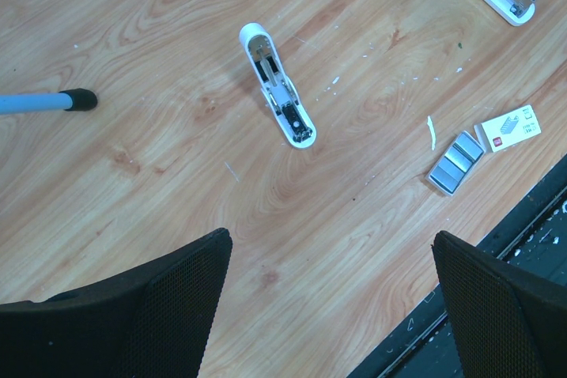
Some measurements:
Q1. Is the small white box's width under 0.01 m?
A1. No

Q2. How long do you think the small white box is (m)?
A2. 0.058 m

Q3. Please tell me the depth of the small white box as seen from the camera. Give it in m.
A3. 0.325 m

